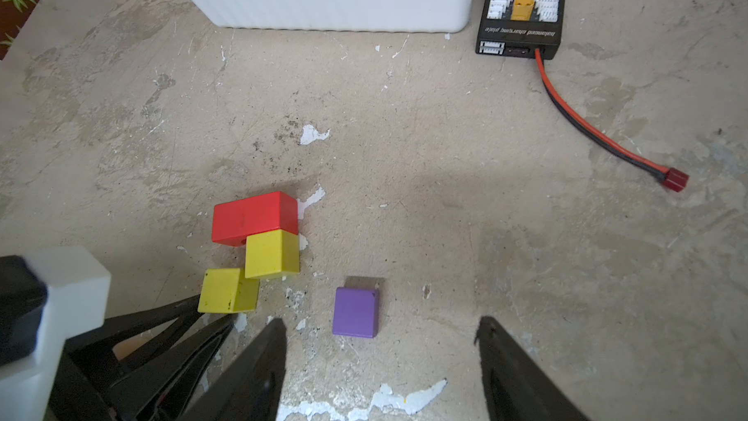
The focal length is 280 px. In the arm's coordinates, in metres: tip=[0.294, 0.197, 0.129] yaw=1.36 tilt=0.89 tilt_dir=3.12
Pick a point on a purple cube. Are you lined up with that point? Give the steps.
Purple cube: pixel (355, 322)
Spot straight below the gripper: (414, 316)
Error right in the image ~ -0.040 m
Error up in the image ~ -0.003 m
Image right, in the arm's axes = (cos(yaw), sin(yaw)) = (cos(1.36), sin(1.36)) = (0.209, 0.978)
Image up, in the arm's axes = (-sin(yaw), cos(yaw)) = (-0.978, 0.209)
Move = error right * image right + error up * image up = -0.040 * (0.209, 0.978) + (-0.003) * (-0.978, 0.209) = (-0.005, -0.040) m
Target = tip + move = (0.294, 0.197) + (-0.005, -0.040) = (0.289, 0.157) m
Distance to move = sqrt((-0.005)**2 + (-0.040)**2) = 0.040 m
Lined up (within 0.02 m)? 0.040 >= 0.02, so no
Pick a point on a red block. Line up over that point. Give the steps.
Red block: pixel (245, 217)
Spot straight below the gripper: (414, 316)
Error right in the image ~ -0.128 m
Error up in the image ~ 0.069 m
Image right, in the arm's axes = (cos(yaw), sin(yaw)) = (cos(1.36), sin(1.36)) = (0.209, 0.978)
Image up, in the arm's axes = (-sin(yaw), cos(yaw)) = (-0.978, 0.209)
Move = error right * image right + error up * image up = -0.128 * (0.209, 0.978) + 0.069 * (-0.978, 0.209) = (-0.094, -0.111) m
Target = tip + move = (0.294, 0.197) + (-0.094, -0.111) = (0.200, 0.086) m
Distance to move = sqrt((-0.094)**2 + (-0.111)**2) = 0.145 m
Already lined up (within 0.02 m)? 0.145 >= 0.02, so no
